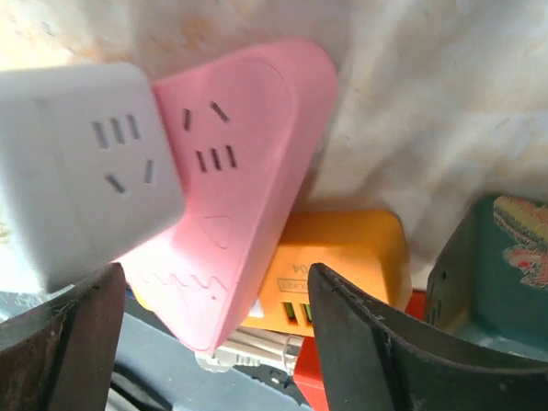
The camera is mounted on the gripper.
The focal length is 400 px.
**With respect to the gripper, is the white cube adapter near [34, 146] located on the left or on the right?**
Left.

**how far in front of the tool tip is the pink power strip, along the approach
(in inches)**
0.6 inches.

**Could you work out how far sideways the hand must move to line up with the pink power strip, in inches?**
0.4 inches to the right.

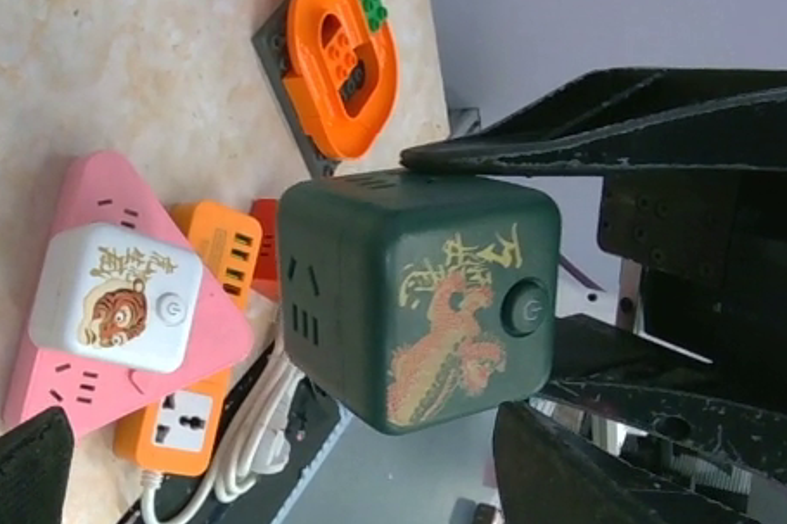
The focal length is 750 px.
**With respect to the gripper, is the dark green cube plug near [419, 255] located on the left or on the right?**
Right.

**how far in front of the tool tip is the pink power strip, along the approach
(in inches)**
5.2 inches.

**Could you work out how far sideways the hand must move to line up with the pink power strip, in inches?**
3.7 inches to the left.

